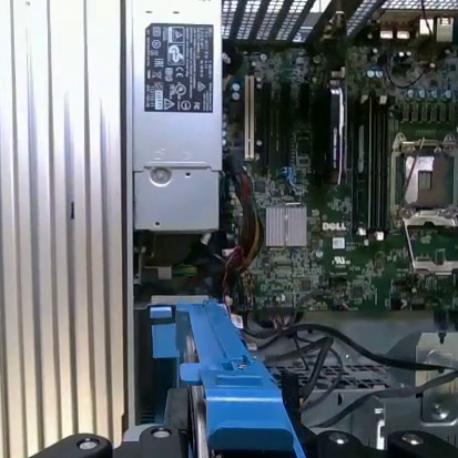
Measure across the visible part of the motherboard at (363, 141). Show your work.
Physical size ≈ 29.0 cm
Opposite edges: (363, 43), (365, 308)
Apparent size = sqrt((365 - 363)^2 + (308 - 43)^2) = 265 px
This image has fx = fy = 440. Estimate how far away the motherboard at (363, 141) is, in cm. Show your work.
Depth = focal length * physical size / apparent size = 440 * 29.0 / 265 = 48.2 cm
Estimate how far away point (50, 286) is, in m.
0.50
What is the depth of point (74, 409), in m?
0.51
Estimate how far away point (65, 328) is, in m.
0.50
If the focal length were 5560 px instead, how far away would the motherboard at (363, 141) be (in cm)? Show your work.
Depth = focal length * physical size / apparent size = 5560 * 29.0 / 265 = 608.5 cm
